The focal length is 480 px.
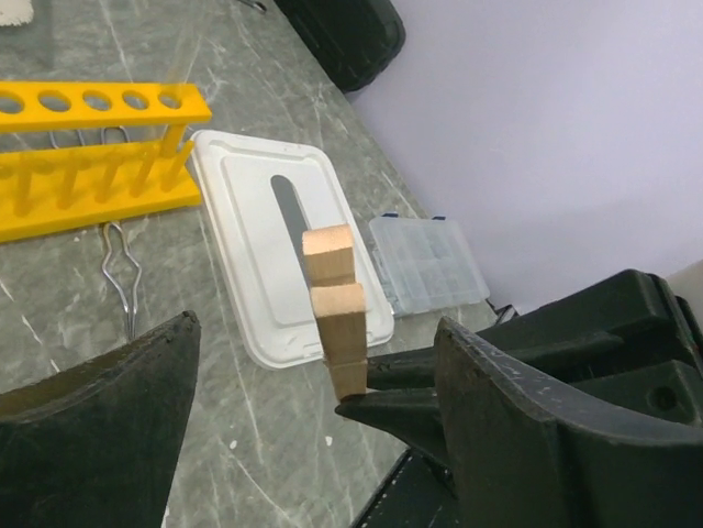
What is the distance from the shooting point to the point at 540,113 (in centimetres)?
71.5

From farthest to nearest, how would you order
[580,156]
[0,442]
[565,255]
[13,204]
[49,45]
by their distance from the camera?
[565,255]
[580,156]
[49,45]
[13,204]
[0,442]

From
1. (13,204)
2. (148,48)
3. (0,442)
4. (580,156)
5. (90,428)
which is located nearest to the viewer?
(0,442)

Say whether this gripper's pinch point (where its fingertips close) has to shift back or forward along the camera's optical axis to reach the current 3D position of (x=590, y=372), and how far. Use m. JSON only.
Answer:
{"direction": "forward", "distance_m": 0.035}

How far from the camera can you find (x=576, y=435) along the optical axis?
0.062 meters

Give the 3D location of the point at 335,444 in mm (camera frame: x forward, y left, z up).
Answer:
(483, 17, -185)

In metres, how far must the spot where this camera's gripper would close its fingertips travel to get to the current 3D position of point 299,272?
0.394

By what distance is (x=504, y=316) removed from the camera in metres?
0.818

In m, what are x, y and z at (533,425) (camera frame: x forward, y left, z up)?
(0.074, -0.028, -0.025)

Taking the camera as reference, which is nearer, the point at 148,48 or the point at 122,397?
the point at 122,397

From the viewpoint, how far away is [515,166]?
2.503 feet

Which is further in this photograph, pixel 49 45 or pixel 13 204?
pixel 49 45

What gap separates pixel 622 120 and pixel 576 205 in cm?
13.3

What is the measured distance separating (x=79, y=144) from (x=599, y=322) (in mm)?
469

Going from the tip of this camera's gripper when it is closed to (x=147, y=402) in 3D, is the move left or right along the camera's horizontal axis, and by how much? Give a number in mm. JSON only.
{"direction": "left", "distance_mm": 35}

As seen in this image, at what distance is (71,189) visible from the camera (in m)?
0.373

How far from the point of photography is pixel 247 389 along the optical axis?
17.63 inches

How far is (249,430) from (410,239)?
35.0cm

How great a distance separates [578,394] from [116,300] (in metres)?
0.401

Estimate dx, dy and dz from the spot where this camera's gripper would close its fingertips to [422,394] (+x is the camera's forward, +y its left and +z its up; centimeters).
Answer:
(3.3, -3.8, -3.1)

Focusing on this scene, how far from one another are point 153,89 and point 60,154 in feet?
0.316

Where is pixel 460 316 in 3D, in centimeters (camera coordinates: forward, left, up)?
(73.6, -16.7, -8.0)

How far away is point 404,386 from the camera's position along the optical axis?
0.196 metres

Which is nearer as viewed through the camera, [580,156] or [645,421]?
[645,421]

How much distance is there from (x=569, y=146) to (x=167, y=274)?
59.3cm

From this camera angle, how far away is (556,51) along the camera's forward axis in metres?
0.676

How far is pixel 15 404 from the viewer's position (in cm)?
7.5
